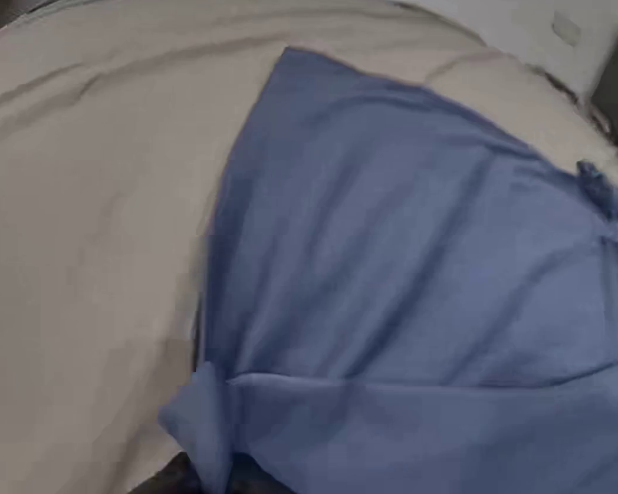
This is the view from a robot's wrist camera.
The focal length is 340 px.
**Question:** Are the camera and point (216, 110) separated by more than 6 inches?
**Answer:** Yes

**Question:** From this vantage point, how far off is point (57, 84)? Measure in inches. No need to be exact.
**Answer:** ~10 inches

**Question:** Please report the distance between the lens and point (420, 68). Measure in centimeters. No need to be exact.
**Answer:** ~44 centimeters

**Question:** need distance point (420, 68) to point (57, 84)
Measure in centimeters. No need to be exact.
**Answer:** ~46 centimeters

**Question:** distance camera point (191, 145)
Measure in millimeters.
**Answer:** ~222 millimeters

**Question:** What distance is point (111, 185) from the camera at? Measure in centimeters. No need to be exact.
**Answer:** ~19 centimeters

